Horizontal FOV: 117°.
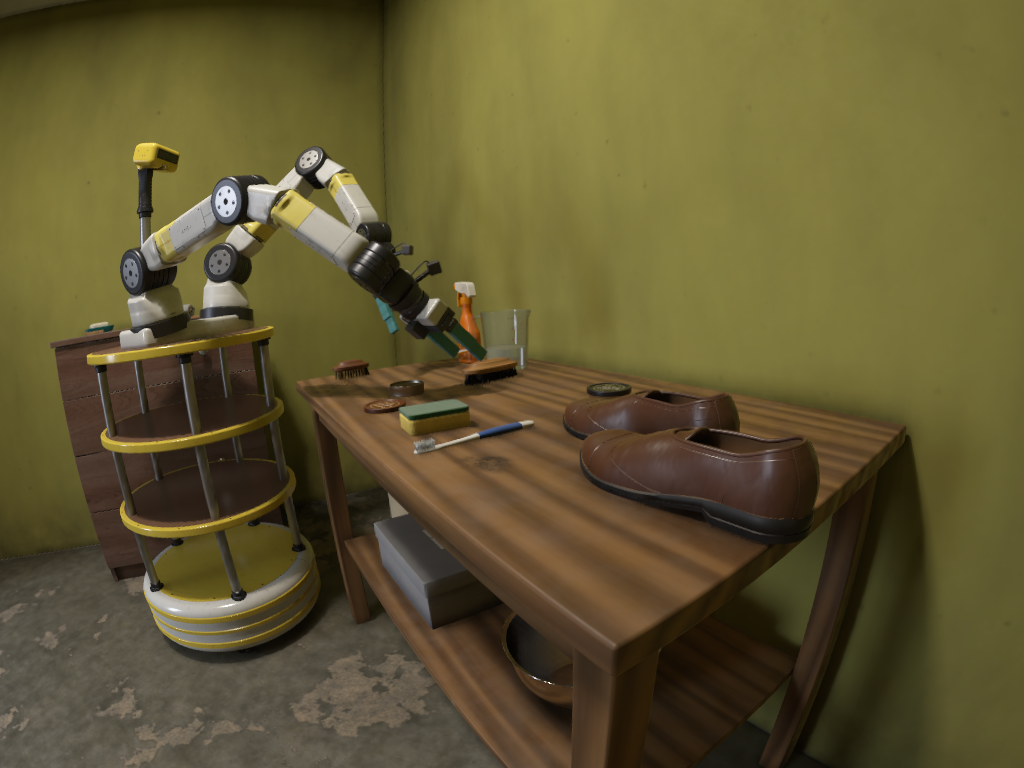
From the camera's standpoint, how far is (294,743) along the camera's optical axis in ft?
2.86

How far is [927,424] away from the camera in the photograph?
556 millimetres

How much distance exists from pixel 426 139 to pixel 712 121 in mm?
1333

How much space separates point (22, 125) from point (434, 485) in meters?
2.53

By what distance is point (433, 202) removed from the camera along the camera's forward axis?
1.83 meters

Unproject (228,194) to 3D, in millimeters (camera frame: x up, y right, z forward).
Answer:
(373, -558, 831)

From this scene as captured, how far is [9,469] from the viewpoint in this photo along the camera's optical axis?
142.2cm

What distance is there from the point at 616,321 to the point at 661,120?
45.4cm

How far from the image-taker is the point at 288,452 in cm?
218.6

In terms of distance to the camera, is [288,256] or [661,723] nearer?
[661,723]

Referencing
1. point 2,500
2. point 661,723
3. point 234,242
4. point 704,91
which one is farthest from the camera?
point 2,500

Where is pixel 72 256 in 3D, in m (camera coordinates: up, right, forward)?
(0.546, -1.882, 1.516)

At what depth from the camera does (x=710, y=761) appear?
0.79 meters

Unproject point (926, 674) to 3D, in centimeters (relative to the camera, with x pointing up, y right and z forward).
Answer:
(-48.8, 69.7, 53.6)

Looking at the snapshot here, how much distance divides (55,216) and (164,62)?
84.4 cm

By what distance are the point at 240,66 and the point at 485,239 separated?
1.57 metres

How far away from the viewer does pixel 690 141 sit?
2.760 ft

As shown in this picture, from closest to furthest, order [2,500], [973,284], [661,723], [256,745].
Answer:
[973,284], [661,723], [256,745], [2,500]

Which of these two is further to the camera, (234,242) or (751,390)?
(234,242)

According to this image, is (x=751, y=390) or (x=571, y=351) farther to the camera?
(x=571, y=351)

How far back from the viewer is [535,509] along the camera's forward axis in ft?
1.50

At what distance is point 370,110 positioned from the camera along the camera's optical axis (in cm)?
214.7

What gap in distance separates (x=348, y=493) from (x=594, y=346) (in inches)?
66.34
